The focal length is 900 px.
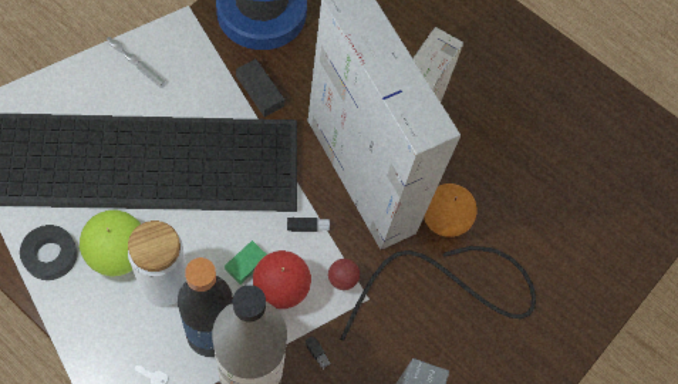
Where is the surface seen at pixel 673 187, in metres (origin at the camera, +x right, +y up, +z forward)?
(0.449, 0.007, 1.230)

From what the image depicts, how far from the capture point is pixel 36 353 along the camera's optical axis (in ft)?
6.337

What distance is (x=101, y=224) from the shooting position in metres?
1.059

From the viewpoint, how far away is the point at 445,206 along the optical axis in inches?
44.14

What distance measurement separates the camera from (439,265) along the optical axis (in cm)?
114.8

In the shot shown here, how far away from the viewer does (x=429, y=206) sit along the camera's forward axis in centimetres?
113.2

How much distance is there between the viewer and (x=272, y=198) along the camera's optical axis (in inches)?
45.40

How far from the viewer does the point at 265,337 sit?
865mm

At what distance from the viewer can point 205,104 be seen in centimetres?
122.0

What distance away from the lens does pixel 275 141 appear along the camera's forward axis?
1187mm

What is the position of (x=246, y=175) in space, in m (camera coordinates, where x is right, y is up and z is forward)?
(-0.121, 0.021, 1.166)

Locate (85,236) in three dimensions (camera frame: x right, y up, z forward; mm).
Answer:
(-302, -53, 1059)

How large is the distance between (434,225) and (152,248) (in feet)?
1.179
